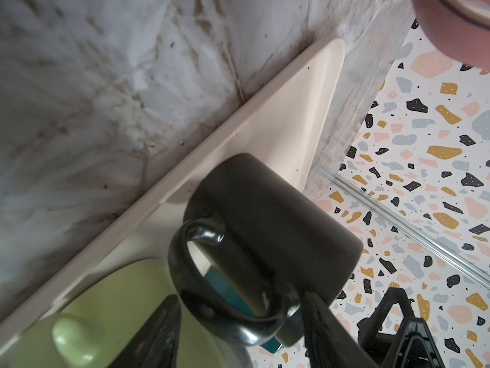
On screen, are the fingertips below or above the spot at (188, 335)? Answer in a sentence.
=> The fingertips appear above the spot at (188, 335) in the picture.
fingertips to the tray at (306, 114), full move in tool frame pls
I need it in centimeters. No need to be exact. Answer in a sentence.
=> Travel 7 cm to the right, 5 cm up and 16 cm forward.
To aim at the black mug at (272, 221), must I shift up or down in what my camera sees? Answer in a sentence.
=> Go up.
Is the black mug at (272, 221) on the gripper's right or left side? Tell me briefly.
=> Should be right.
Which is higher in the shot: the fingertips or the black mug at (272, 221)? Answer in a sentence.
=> In the shot, the black mug at (272, 221) appears higher than the fingertips.
